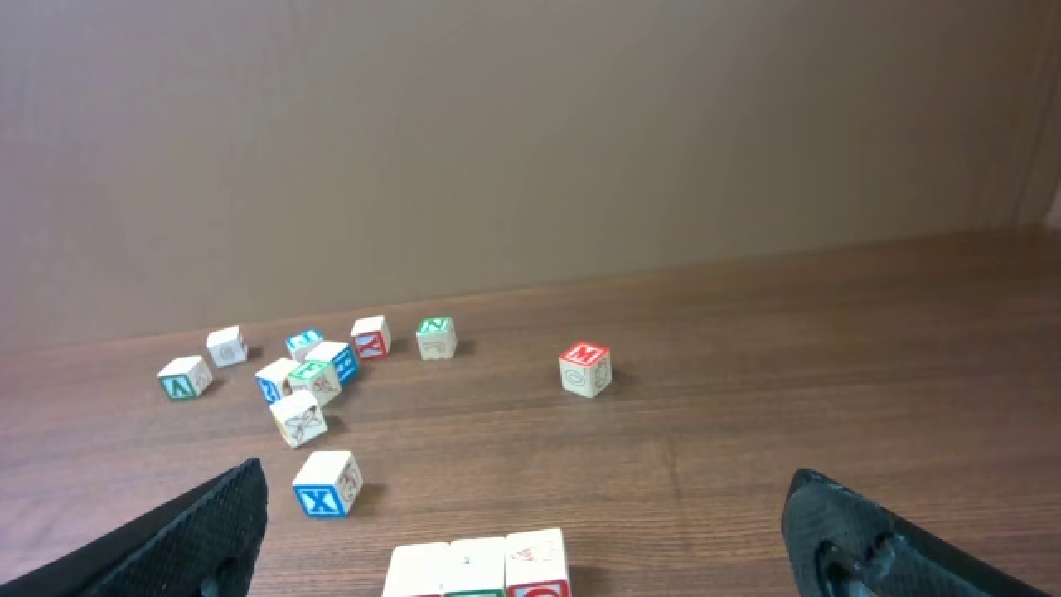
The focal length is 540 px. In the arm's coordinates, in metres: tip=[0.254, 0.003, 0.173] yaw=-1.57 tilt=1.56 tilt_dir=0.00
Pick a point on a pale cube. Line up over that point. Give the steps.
Pale cube: at (329, 481)
Spot straight below the gripper: below the picture
Error right in the picture: about -0.149 m
Error up in the picture: about 0.184 m
Picture right, in the arm's axes = (cos(yaw), sin(yaw)) = (cos(-1.57), sin(-1.57)) = (0.001, -1.000)
Picture up, in the arm's axes = (-sin(yaw), cos(yaw)) = (1.000, 0.001)
Move = error right * picture right + error up * picture up = -0.149 * (0.001, -1.000) + 0.184 * (1.000, 0.001) = (0.184, 0.149) m
Target = tip + move = (0.254, 0.003) + (0.184, 0.149) = (0.438, 0.152) m
Distance to move = sqrt(0.184^2 + 0.149^2) = 0.237 m
Lined up before moving (within 0.02 m)? 0.237 >= 0.02, so no
